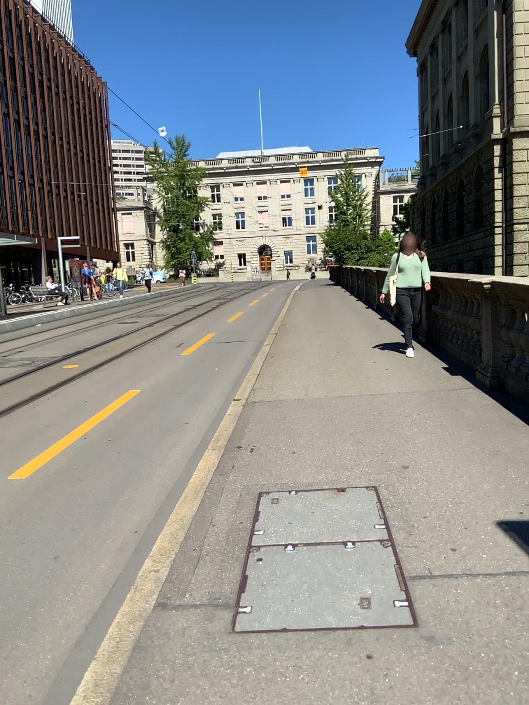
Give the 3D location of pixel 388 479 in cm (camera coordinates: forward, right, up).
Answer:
(367, 77, -81)

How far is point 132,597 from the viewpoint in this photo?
2.59 meters

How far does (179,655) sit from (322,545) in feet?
3.18

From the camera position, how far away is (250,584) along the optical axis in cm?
260

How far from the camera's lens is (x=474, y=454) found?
159 inches

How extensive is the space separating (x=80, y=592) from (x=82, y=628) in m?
0.33

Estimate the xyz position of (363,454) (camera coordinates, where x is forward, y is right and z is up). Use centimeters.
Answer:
(417, 70, -74)

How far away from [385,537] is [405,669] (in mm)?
950

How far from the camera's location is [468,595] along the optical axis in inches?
93.3

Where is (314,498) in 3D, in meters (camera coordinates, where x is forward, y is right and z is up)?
(3.45, 0.29, -0.87)

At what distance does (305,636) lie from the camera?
220cm

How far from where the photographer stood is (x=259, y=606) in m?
2.42

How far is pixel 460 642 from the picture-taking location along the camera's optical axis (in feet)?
6.89

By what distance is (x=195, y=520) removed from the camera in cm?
340

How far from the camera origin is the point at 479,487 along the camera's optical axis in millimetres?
3439
